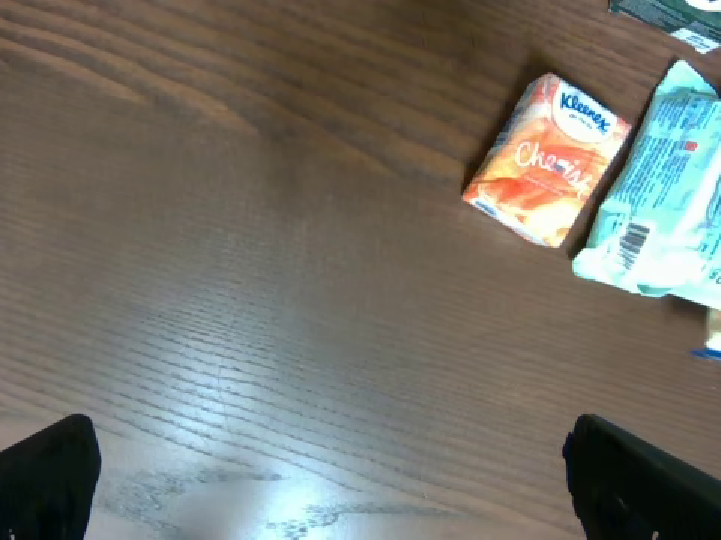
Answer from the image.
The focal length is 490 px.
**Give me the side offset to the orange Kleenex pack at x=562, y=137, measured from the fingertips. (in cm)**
11.6 cm right

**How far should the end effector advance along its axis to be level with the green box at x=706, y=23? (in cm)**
21.0 cm

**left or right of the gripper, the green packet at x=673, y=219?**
right

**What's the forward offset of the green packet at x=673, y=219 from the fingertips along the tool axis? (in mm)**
156 mm

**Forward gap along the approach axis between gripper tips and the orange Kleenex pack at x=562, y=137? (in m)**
0.174 m

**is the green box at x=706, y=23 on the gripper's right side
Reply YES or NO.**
YES

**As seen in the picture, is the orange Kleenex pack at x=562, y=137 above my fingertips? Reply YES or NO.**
YES

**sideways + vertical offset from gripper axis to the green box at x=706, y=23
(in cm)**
19.6 cm right, 7.8 cm up

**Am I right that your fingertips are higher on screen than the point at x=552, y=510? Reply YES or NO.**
YES

